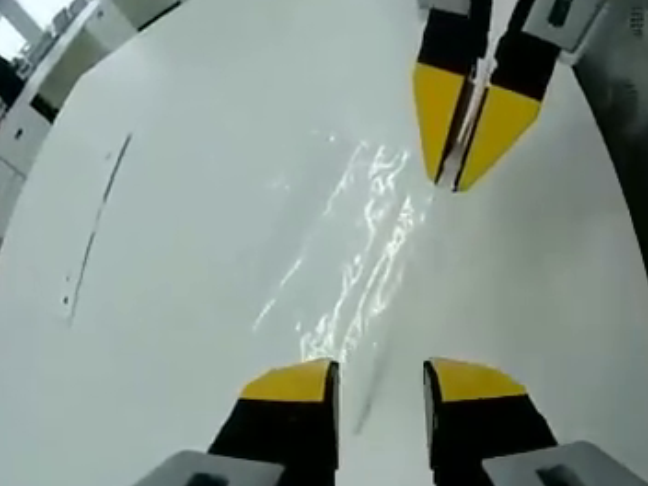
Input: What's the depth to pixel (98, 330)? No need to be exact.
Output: It's roughly 392 mm from the lens.
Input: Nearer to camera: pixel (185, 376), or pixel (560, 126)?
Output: Pixel (560, 126), I think.
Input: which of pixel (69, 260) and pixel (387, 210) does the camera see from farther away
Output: That would be pixel (69, 260).
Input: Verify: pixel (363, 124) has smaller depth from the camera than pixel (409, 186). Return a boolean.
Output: false
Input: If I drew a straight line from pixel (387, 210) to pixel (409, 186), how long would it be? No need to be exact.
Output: That's roughly 23 mm.
